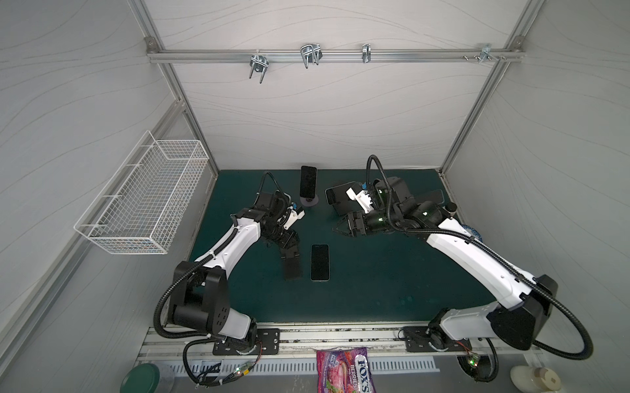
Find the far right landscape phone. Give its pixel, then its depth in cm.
(436, 197), 93.9 cm
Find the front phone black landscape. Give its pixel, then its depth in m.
(320, 254), 0.937 m
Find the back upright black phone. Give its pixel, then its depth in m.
(307, 187), 1.067 m
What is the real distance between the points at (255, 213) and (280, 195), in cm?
28.0
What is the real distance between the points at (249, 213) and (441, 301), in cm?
71.4
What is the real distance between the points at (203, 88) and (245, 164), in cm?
43.0
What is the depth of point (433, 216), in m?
0.522
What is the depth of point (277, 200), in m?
0.752
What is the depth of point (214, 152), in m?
1.175
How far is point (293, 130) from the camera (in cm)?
108.8
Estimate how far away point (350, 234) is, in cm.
63.9
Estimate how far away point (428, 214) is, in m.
0.523
